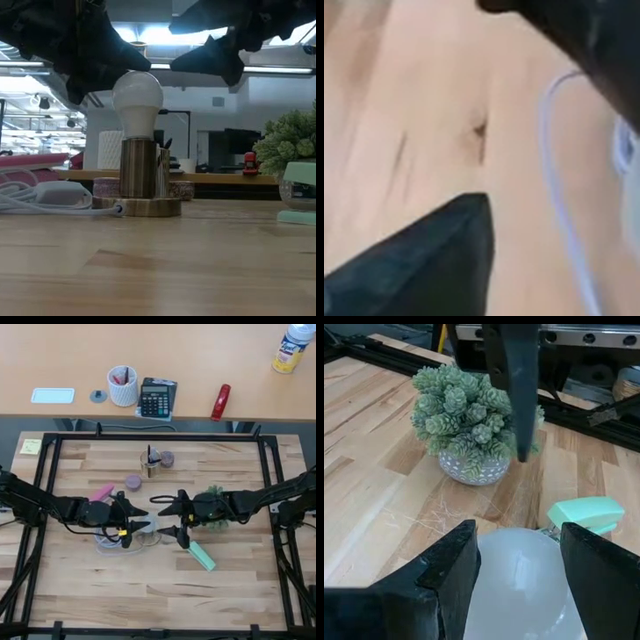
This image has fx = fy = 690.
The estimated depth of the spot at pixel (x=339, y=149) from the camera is 42 cm.
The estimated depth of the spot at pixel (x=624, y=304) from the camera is 28 cm.
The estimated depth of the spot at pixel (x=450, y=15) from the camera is 47 cm.
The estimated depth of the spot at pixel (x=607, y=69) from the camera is 14 cm.
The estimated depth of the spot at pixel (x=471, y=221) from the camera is 10 cm.
